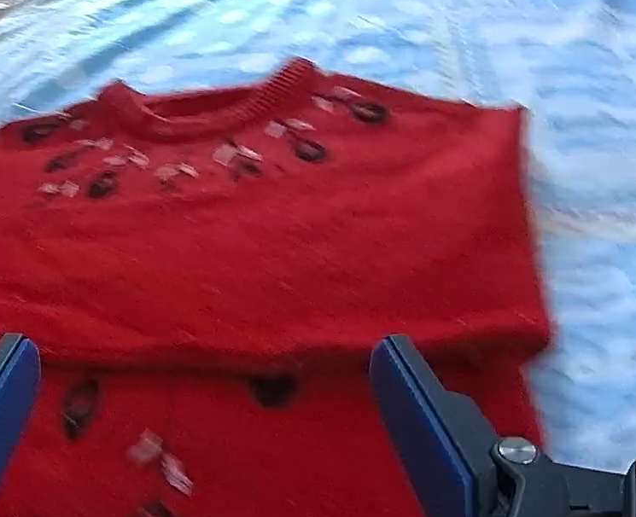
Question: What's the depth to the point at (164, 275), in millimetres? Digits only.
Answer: 239

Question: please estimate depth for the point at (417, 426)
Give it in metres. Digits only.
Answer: 0.094

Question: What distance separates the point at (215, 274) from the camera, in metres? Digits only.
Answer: 0.237

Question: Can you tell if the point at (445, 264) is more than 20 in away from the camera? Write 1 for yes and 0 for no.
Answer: 0

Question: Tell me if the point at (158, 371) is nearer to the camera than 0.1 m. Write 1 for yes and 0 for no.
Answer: 0

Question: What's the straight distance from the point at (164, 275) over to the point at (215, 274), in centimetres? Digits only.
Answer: 2.5

